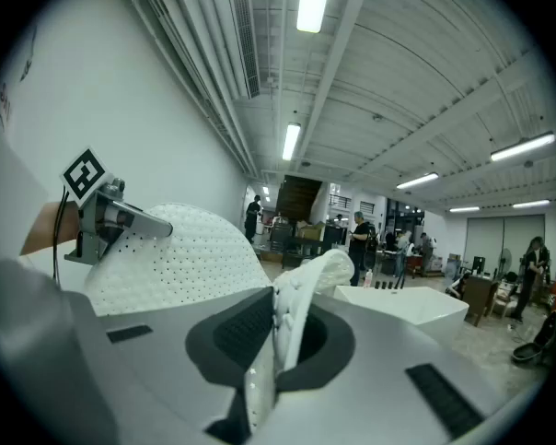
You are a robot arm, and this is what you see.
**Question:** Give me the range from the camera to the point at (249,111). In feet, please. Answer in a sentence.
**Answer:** The distance from the camera to the point at (249,111) is 6.5 feet.

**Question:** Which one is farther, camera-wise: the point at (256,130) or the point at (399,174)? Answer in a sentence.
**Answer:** Between the point at (256,130) and the point at (399,174), the object deeper in the scene is the point at (399,174).

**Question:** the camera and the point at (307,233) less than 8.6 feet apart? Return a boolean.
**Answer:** false

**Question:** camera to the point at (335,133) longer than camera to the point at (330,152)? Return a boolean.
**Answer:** false

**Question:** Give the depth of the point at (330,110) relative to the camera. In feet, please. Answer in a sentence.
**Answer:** From where the picture was taken, the point at (330,110) is about 5.5 feet away.

